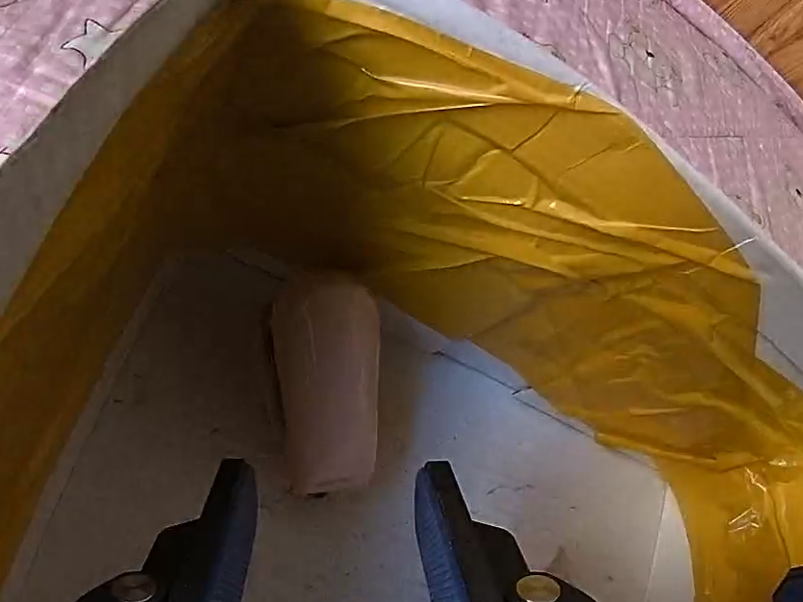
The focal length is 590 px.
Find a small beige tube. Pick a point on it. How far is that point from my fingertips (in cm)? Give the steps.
Where the fingertips would meet: at (332, 478), depth: about 13.1 cm
Small beige tube: at (325, 325), depth: about 14.6 cm
Ahead = object depth - fingertip depth = 14.6 - 13.1 = 1.5 cm
Right of the fingertips: about -0.2 cm
Down from the fingertips: about -3.4 cm
Distance = sqrt(ahead^2 + right^2 + down^2) = sqrt(1.5^2 + (-0.2)^2 + (-3.4)^2) = 3.7 cm
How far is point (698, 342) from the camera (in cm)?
13.4
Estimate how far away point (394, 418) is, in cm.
18.8
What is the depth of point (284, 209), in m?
0.146
